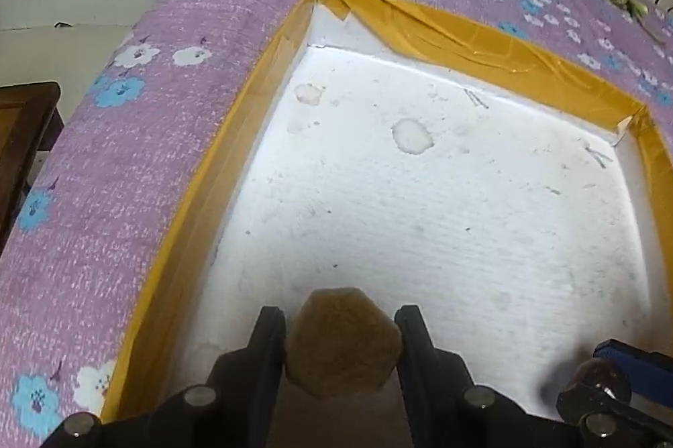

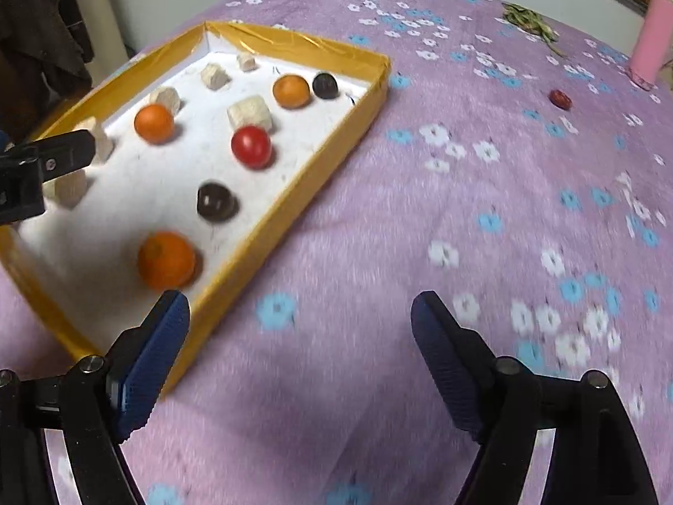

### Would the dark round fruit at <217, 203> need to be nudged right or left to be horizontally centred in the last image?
Right

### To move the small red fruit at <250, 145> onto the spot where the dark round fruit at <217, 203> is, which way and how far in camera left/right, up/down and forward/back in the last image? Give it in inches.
Left: 0.7 in / down: 1.6 in / back: 0.9 in

